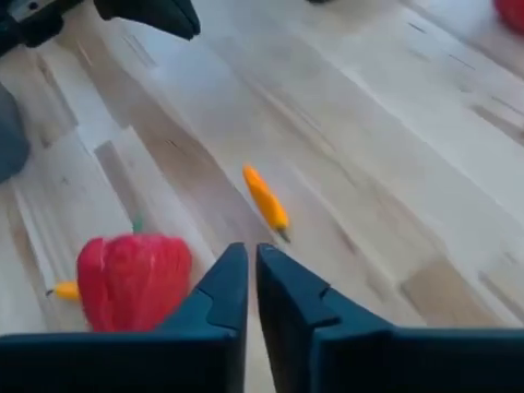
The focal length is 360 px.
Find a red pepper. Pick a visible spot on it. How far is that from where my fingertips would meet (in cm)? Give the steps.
Where the fingertips would meet: at (257, 257), depth: about 10.9 cm
Red pepper: at (134, 266), depth: about 21.4 cm
Ahead = object depth - fingertip depth = 21.4 - 10.9 = 10.5 cm
Right of the fingertips: about -6.4 cm
Down from the fingertips: about 2.3 cm
Total distance = sqrt(ahead^2 + right^2 + down^2) = sqrt(10.5^2 + (-6.4)^2 + 2.3^2) = 12.5 cm
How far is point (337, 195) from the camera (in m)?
0.263
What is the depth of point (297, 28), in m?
0.339
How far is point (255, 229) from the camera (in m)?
0.268
